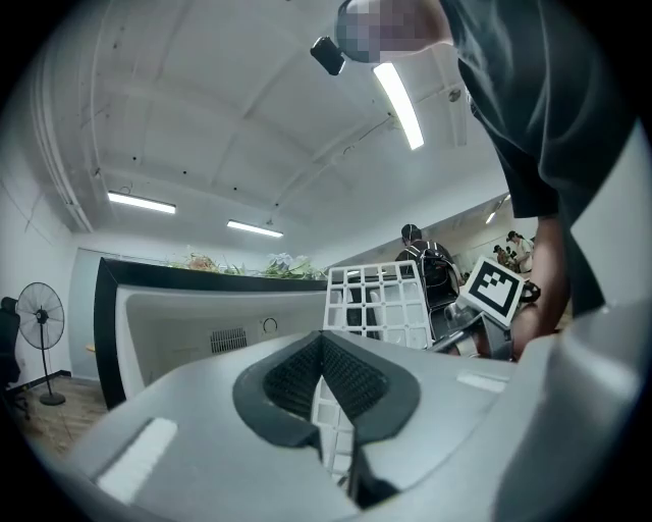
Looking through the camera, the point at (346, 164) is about 305 cm away.
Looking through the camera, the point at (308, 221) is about 483 cm away.
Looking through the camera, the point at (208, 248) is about 370 cm away.
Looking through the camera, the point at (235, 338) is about 32 cm away.
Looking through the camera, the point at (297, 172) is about 317 cm away.
